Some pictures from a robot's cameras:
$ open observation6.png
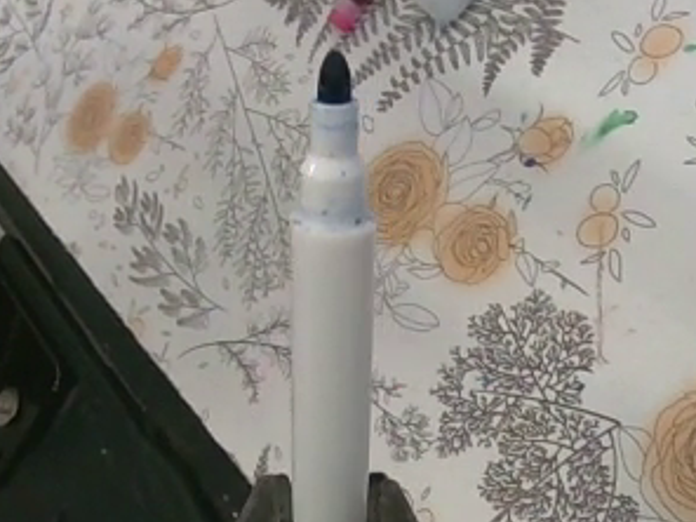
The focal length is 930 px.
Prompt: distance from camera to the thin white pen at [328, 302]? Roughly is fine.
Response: 10 centimetres

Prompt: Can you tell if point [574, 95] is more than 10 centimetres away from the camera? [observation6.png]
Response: yes

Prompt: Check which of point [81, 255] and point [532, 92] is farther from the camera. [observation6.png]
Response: point [81, 255]

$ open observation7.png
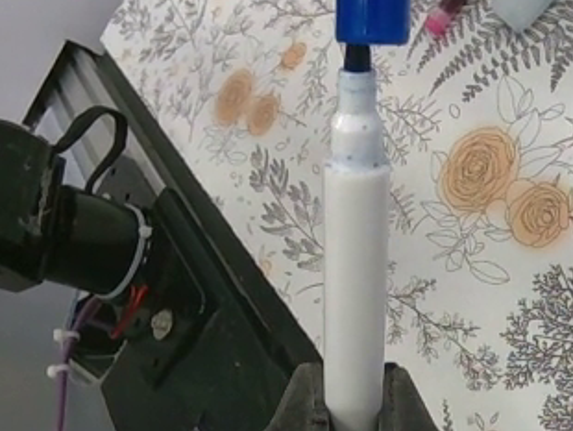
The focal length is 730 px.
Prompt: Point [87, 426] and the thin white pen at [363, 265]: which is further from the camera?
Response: point [87, 426]

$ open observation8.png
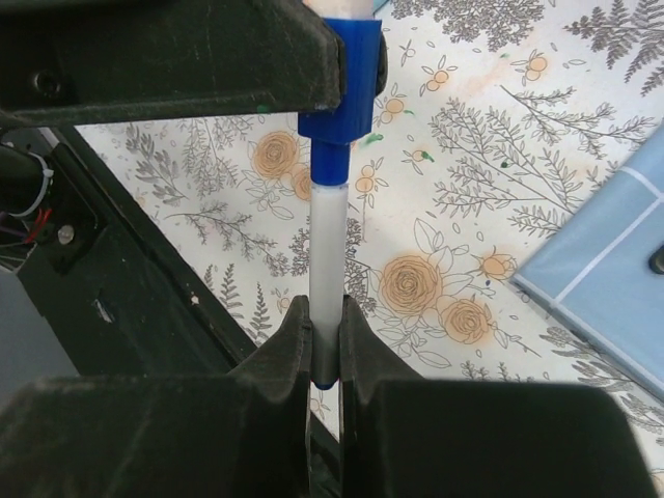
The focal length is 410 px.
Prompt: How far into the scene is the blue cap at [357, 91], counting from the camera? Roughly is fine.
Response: 8 centimetres

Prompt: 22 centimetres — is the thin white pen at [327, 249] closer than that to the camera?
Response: yes

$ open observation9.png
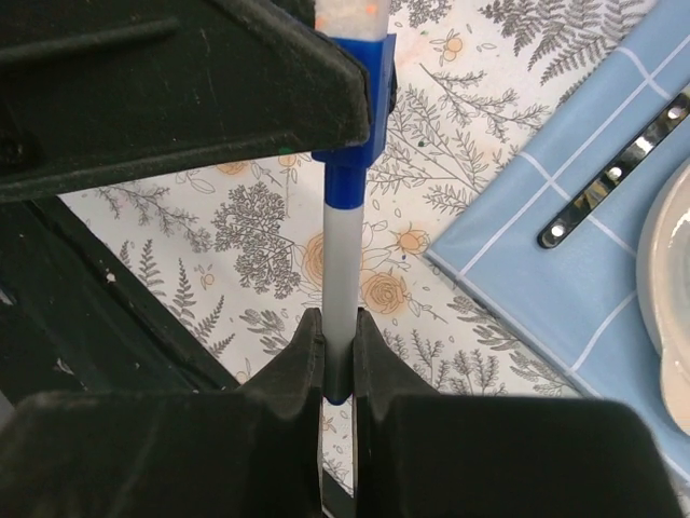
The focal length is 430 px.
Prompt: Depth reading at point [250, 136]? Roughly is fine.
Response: 8 centimetres

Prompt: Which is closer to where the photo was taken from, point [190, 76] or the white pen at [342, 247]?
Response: point [190, 76]

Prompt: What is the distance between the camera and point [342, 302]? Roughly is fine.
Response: 11 centimetres

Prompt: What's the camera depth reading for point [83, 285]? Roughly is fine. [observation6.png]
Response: 44 centimetres

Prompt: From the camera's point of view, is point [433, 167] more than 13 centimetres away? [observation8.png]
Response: yes

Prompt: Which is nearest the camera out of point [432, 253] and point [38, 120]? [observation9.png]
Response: point [38, 120]

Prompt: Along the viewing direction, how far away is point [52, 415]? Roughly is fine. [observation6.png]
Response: 42 centimetres

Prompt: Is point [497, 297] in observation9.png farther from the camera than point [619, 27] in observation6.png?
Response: no

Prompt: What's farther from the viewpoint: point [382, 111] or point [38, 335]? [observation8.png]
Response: point [38, 335]

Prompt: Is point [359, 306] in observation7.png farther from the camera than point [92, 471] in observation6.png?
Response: no

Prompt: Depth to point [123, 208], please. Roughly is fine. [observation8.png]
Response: 37 centimetres

